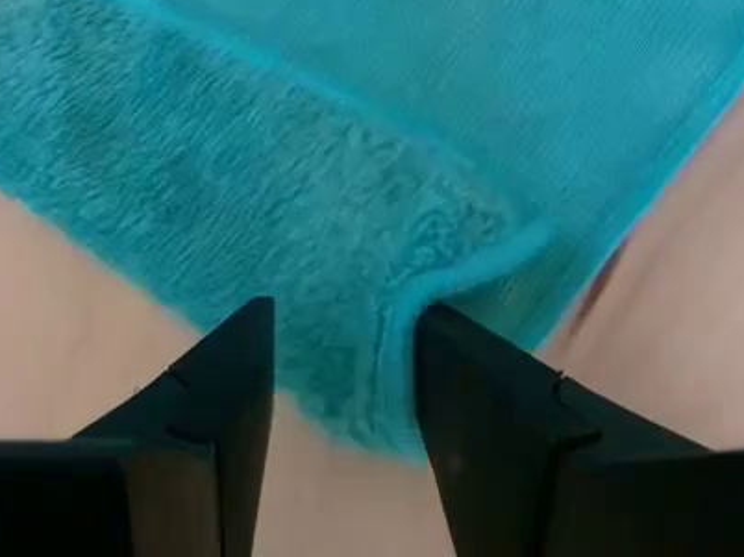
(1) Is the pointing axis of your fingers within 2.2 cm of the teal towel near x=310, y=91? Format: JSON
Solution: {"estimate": false}
